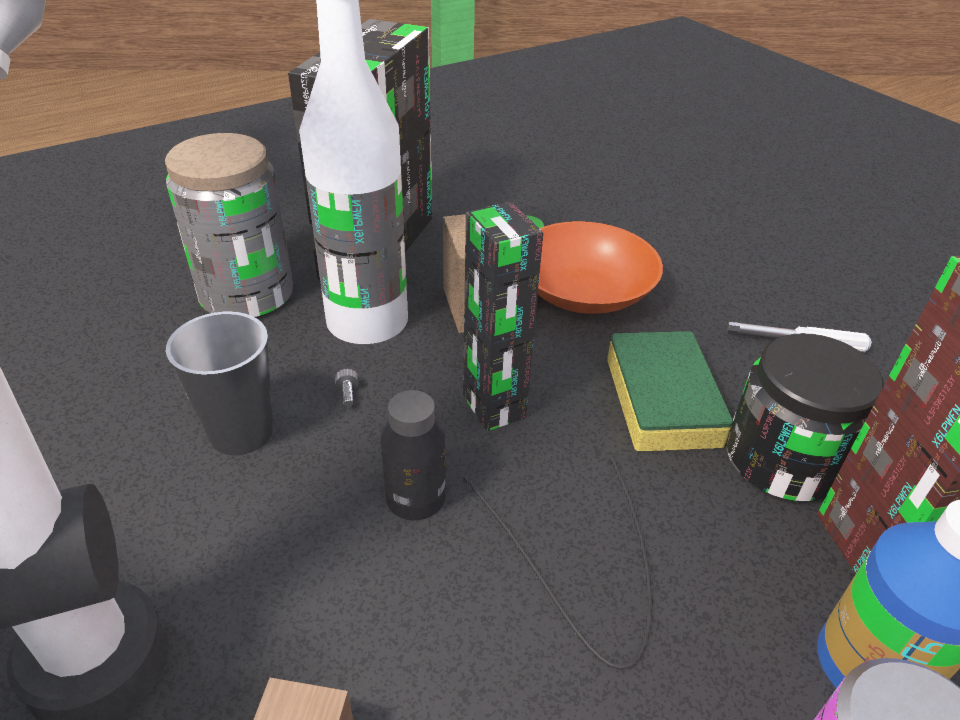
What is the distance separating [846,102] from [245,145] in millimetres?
915

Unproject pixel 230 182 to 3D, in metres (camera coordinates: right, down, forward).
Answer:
(-0.202, -0.143, 0.606)

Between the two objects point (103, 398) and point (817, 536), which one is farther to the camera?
point (103, 398)

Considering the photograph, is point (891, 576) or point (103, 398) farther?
point (103, 398)

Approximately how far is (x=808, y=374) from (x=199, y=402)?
42.3cm

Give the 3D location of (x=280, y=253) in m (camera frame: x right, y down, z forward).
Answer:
(-0.181, -0.096, 0.679)

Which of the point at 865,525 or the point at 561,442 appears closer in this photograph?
the point at 865,525

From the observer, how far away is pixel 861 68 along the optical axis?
11.482 feet

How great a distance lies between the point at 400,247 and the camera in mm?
637

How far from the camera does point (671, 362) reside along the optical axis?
619 mm

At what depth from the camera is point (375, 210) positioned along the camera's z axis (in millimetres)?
591

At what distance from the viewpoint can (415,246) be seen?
2.614 ft

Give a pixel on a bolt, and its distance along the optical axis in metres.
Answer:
(347,384), 0.615 metres

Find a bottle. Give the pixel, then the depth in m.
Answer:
(413, 457), 0.488 m

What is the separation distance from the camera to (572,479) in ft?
1.844

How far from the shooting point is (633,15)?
329.3 centimetres

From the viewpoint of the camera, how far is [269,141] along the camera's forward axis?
97.6cm

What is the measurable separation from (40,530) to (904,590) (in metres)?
0.422

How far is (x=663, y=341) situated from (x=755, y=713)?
0.989 feet
